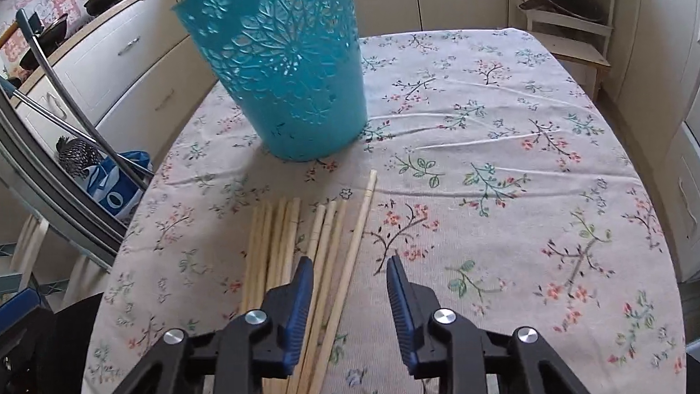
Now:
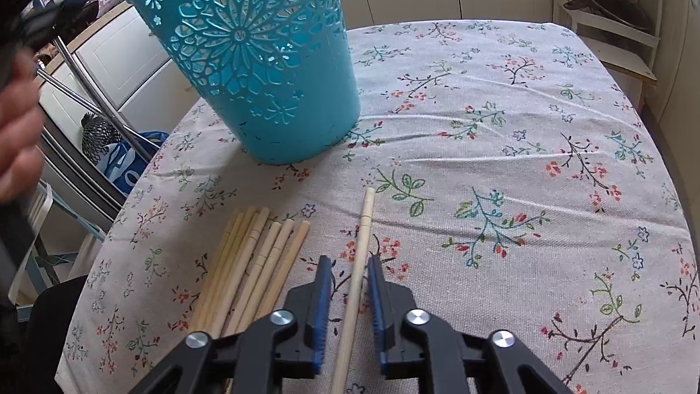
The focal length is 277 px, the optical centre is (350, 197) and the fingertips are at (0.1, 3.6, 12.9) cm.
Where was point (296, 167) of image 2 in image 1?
[323, 161]
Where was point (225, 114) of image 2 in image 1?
[262, 117]
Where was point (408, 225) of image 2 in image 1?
[430, 194]
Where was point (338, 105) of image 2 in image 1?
[357, 107]
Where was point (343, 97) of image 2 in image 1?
[360, 101]
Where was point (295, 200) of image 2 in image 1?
[332, 187]
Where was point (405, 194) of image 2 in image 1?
[423, 172]
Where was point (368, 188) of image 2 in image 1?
[392, 171]
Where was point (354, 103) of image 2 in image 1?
[365, 106]
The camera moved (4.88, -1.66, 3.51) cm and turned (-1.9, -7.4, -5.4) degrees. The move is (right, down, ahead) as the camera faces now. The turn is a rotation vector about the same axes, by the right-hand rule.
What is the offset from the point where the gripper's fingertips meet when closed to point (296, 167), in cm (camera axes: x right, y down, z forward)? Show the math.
Same point in image 1: (323, 161)
Lens distortion: small
Without the rotation = (323, 161) rotated by (1.9, 7.4, 5.4) degrees = (363, 151)
Shift in x = 363 - 296 = 67 px
Pixels from centre = 363 - 350 = 13 px
Depth = (focal length · move right - pixels from centre · move ahead) / shift = (277 · 4.88 - 13 · 3.51) / 67 = (1351.76 - 45.63) / 67 = 1306.13 / 67 = 19.5 cm
Right of the camera = (x - centre x) · depth / focal length = (296 - 350) · 19.5 / 277 = -3.8 cm
Down from the camera = (y - centre y) · depth / focal length = (167 - 197) · 19.5 / 277 = -2.1 cm
Offset = (right, down, depth) - fingertips = (-3.8, -2.1, 19.5) - (0.1, 3.6, 12.9) = (-3.9, -5.7, 6.6) cm
Between the fingers? no
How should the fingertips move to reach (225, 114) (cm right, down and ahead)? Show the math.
Same point in image 1: (262, 117)
Lens distortion: too large to triangulate
Depth ≈ 16.2 cm
Right of the camera ≈ -8.1 cm
Down from the camera ≈ -5.4 cm
Offset = (right, down, depth) - fingertips = (-8.1, -5.4, 16.2) - (0.1, 3.6, 12.9) = (-8.2, -9.0, 3.3) cm
Between the fingers? no
